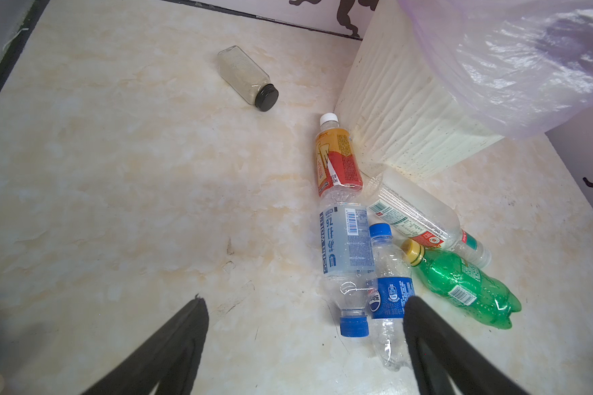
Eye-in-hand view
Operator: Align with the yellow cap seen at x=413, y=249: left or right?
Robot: right
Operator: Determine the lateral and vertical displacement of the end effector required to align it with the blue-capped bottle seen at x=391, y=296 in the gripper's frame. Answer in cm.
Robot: right by 10.2 and down by 13.6
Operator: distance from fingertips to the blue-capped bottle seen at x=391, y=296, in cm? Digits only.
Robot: 20.6
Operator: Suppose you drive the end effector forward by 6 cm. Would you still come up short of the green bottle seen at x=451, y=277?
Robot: Yes.
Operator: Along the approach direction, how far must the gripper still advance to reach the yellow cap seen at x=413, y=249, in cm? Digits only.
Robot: 17.2
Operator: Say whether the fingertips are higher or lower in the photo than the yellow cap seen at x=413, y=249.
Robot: Lower.
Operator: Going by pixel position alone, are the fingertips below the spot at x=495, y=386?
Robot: No.
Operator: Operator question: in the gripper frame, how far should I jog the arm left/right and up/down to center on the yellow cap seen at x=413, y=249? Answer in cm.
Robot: right by 14.9 and down by 12.0
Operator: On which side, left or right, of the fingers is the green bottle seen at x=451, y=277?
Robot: right
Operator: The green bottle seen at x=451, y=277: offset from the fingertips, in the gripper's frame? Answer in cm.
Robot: right by 19.2, down by 14.2 and forward by 14.7
